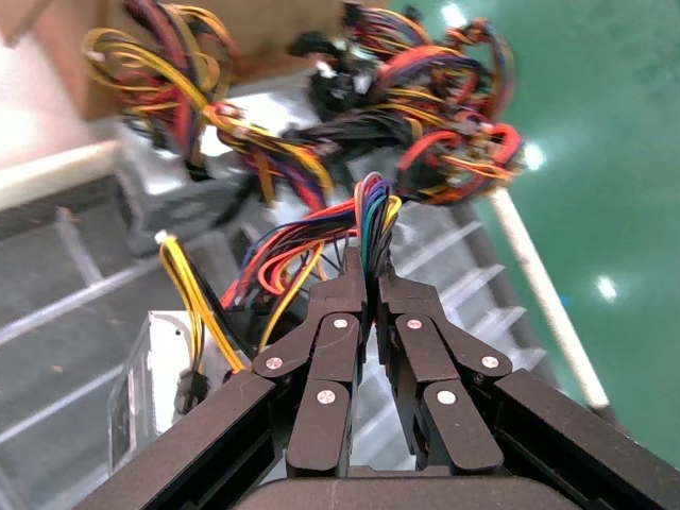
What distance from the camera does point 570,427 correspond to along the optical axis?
81 mm

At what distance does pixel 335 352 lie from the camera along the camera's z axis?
0.10 metres

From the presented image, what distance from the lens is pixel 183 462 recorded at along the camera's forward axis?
0.244 feet

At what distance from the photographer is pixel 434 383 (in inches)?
3.66

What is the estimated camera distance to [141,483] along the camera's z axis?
0.231 ft

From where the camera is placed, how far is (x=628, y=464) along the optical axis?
73mm

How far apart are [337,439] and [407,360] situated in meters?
0.03

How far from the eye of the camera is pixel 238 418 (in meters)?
0.08

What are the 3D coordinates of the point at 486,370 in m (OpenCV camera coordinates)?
(0.031, 0.024, 0.097)

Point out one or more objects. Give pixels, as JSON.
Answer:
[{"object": "silver-grey power supply", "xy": [145, 372]}]

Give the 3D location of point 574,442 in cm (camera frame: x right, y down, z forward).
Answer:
(4.0, 3.2, 7.8)

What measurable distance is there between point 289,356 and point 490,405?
44 millimetres

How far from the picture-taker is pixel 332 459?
75 mm
